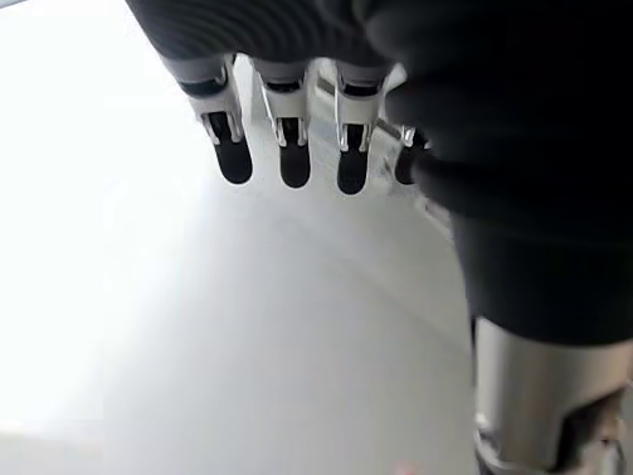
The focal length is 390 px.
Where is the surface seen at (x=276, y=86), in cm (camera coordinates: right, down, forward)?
(-1.4, -5.2, 14.1)

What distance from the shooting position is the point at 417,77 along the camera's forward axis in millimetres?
59

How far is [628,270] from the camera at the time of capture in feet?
0.17

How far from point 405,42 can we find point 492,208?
1.09 inches

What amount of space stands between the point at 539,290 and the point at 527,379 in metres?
0.02

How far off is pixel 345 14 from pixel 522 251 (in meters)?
0.05

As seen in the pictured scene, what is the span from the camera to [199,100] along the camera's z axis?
0.14 meters

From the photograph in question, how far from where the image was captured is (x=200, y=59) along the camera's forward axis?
0.347 feet

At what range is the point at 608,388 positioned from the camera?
0.196 feet

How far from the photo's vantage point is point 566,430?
0.06m

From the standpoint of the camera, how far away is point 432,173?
0.204 feet

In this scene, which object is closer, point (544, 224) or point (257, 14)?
point (544, 224)

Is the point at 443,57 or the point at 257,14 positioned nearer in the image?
the point at 443,57

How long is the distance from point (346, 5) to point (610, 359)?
7.4 cm

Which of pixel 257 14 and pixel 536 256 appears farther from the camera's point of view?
pixel 257 14

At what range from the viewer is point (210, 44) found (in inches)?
3.72

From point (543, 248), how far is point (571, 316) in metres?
0.01

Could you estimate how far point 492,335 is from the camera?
0.07m

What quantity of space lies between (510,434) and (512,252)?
3.4 centimetres

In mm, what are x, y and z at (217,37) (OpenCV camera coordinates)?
(-21, -44, 91)

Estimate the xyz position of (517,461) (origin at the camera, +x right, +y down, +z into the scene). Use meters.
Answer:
(0.036, 0.040, 0.065)
